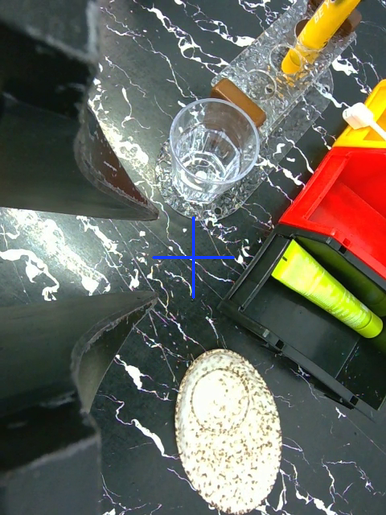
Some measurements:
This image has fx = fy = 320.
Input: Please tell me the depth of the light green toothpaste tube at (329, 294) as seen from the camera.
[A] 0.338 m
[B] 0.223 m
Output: A
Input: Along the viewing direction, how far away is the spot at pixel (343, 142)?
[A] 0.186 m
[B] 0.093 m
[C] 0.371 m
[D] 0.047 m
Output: C
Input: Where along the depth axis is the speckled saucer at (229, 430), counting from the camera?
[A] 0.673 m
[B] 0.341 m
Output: B
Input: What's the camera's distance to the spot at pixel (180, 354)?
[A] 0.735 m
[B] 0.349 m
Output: B
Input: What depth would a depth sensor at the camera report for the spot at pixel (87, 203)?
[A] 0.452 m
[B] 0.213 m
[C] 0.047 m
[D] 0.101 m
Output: D
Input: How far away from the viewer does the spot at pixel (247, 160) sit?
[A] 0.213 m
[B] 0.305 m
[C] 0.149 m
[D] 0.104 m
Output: B
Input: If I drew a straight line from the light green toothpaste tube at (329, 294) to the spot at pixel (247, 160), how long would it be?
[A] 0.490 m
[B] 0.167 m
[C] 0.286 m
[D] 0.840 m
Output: B
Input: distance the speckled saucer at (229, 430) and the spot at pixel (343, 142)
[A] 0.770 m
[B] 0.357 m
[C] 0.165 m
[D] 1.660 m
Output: B
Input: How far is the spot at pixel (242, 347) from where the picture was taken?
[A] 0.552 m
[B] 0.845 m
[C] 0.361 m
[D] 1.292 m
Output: C
